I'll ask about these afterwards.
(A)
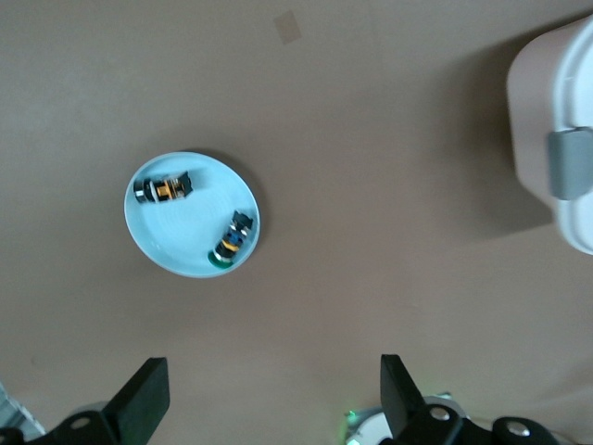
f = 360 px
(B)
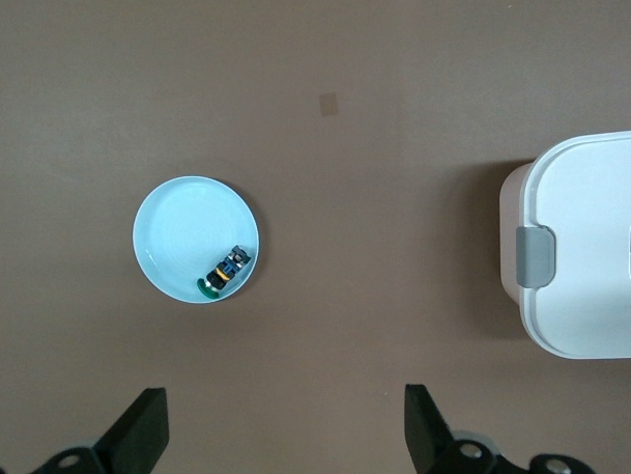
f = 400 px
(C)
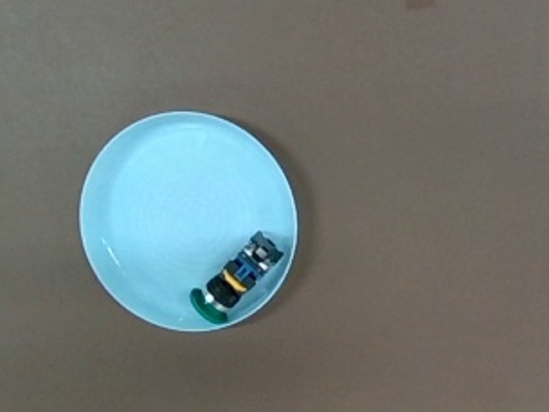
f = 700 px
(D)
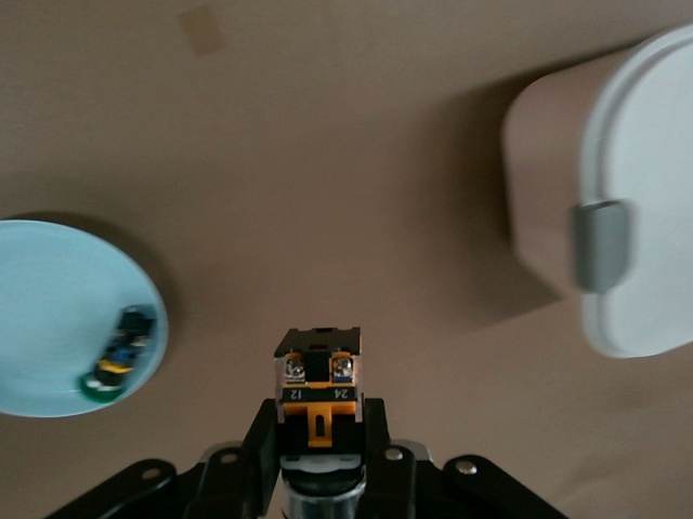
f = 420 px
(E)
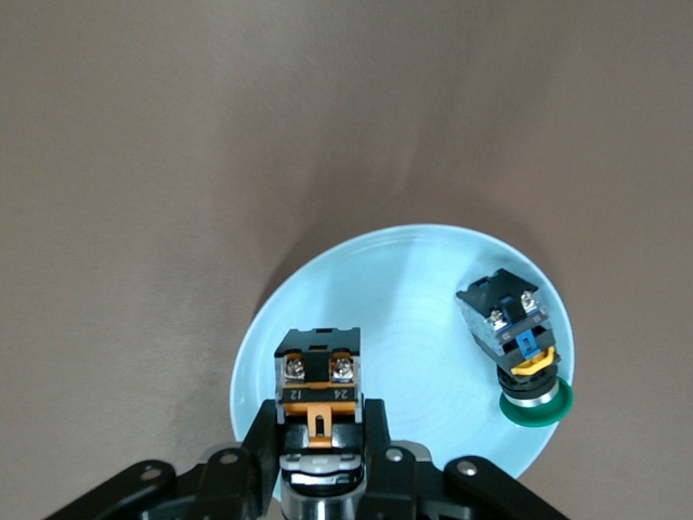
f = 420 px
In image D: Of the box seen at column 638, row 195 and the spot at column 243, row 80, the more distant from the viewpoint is the spot at column 243, row 80.
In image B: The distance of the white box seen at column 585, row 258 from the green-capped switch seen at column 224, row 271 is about 17.0in.
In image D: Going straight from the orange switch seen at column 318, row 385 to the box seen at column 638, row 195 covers 9.6in.
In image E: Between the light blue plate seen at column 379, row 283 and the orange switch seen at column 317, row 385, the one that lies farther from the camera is the light blue plate.
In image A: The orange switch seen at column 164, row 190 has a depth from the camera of 18.2in.
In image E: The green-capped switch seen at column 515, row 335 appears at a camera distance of 7.7in.
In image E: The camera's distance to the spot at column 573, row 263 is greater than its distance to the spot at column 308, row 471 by 3.9in.
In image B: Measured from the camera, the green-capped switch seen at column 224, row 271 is 22.0in away.
